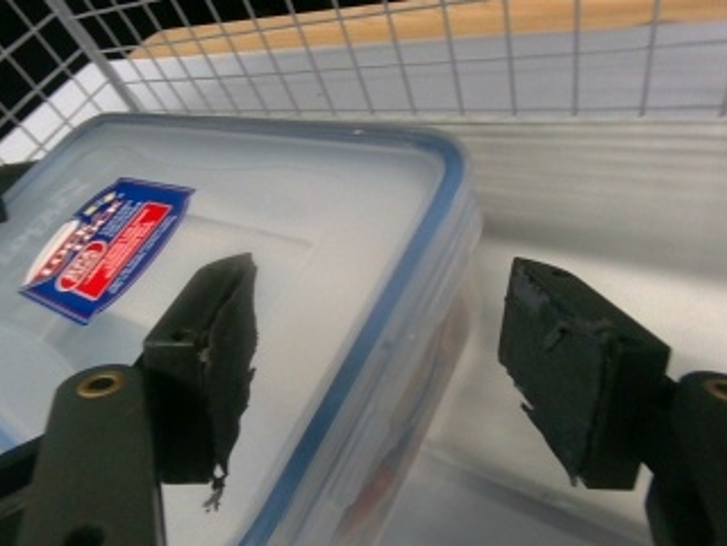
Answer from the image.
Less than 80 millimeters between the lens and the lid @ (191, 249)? no
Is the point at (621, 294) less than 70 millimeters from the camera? no
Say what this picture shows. A clear plastic food container with a blue-edged lid sits below the two dark, worn jaws of a gripper, with a wire grid behind it.
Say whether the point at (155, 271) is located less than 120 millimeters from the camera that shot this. no
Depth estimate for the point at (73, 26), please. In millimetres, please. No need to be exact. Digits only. 317
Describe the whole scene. Two dark gripper jaws with ragged, worn pads reach in from the left and right, with the edge of a translucent plastic container between them. The container has a blue seal around its lid and a blue, red and white label on top. It rests on a pale surface, with a metal wire grid and a light wood-coloured strip behind it.
